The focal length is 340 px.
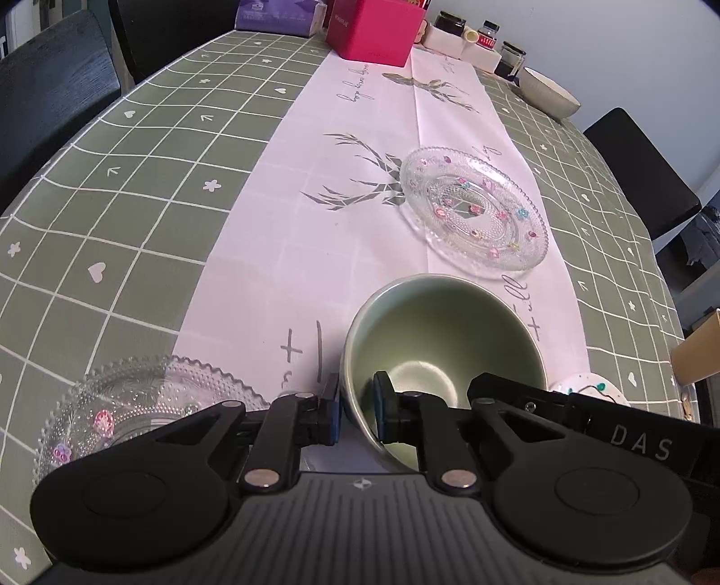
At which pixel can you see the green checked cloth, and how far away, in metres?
(134,179), 0.206 metres

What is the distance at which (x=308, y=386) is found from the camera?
0.165 m

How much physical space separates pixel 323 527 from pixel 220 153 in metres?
0.274

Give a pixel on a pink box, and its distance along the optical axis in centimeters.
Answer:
[373, 32], 39.1 centimeters

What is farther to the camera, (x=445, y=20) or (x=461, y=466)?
(x=445, y=20)

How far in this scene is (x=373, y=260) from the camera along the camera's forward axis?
220 millimetres

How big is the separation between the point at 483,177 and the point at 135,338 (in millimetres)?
331

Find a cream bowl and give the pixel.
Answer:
[546,96]

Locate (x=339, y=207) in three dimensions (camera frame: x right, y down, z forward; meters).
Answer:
(-0.015, -0.068, 0.239)

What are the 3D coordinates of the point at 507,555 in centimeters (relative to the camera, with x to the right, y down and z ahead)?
(2.3, 3.9, 3.7)

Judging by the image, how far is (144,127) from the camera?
0.240 metres

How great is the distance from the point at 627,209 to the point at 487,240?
416 millimetres

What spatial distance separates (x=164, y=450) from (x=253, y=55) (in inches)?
19.89

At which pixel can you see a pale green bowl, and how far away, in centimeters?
(441, 341), 17.9 centimeters

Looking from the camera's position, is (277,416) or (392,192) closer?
(277,416)

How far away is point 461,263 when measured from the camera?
0.241m

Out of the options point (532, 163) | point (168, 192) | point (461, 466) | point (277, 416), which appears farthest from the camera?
point (532, 163)

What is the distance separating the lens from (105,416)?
12.5 cm

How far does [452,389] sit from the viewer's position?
0.588 feet

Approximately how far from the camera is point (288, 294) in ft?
0.627

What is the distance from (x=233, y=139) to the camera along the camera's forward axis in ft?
0.833
